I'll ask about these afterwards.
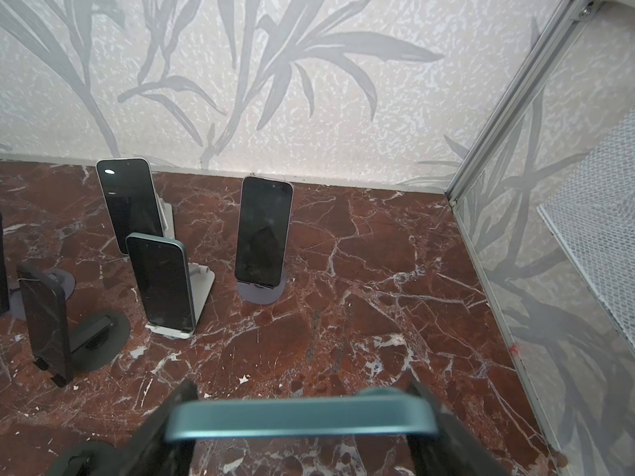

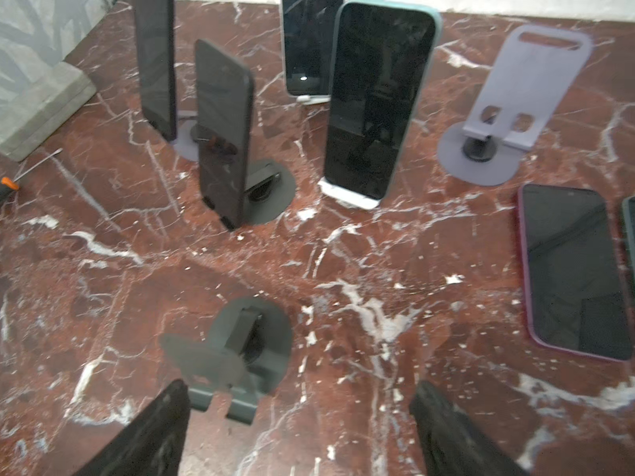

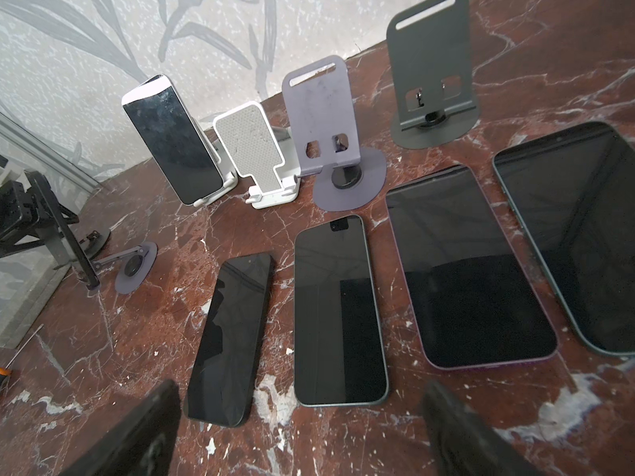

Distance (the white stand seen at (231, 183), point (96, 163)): 57.4 centimetres
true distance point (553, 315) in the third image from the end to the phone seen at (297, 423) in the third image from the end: 53.3 centimetres
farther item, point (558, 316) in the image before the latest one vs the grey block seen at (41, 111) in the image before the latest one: the grey block seen at (41, 111) in the image before the latest one
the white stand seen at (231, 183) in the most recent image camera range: 37.7 centimetres
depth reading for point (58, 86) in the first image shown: 48.8 centimetres
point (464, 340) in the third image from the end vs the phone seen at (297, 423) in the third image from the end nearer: the phone seen at (297, 423) in the third image from the end
